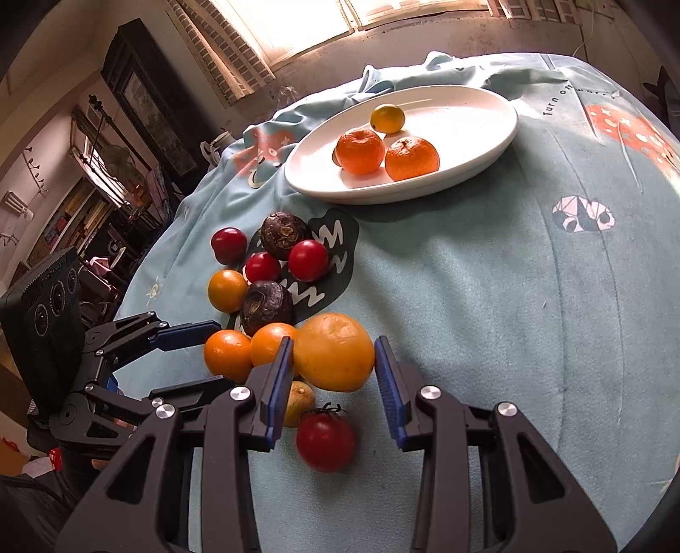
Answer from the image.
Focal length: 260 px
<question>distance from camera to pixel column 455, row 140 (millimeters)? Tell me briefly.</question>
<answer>Somewhere near 216 mm.</answer>
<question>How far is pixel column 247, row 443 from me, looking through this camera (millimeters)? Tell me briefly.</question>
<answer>About 63 mm from the camera.</answer>
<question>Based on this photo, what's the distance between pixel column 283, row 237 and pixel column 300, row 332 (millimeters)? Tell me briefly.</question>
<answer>Straight line: 109 mm.</answer>
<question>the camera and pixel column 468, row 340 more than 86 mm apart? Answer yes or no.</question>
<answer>yes</answer>
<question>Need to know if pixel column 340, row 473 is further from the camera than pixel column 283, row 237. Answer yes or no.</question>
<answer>no</answer>
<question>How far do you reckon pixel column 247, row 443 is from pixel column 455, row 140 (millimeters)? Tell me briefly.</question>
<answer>I'd say 282 mm.</answer>
